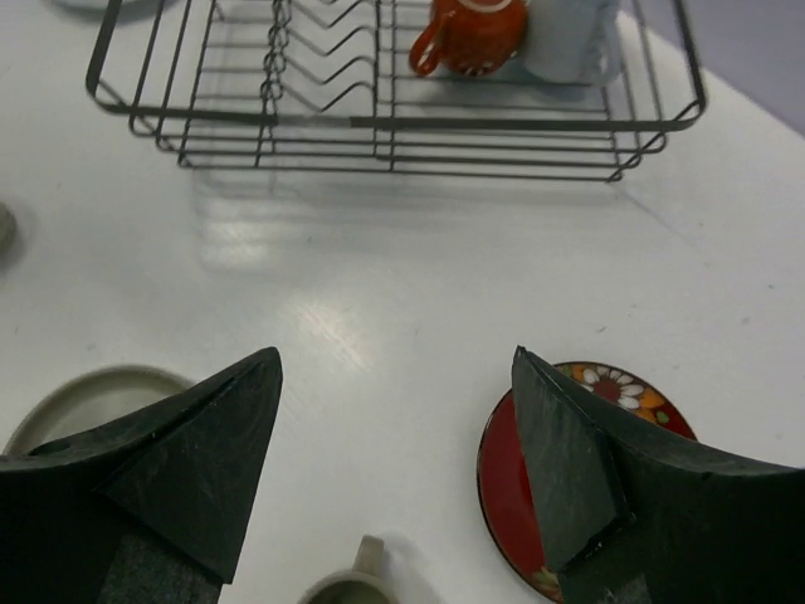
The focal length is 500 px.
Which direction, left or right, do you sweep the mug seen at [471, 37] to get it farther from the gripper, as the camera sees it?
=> Right
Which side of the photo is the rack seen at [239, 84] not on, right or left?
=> Right
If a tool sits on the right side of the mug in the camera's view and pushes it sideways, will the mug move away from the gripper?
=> No
